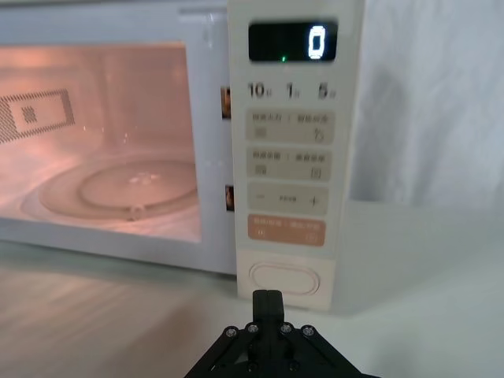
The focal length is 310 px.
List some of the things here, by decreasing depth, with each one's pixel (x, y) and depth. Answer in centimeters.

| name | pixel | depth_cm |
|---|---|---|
| glass turntable plate | [130, 188] | 40.2 |
| white microwave oven | [205, 135] | 22.3 |

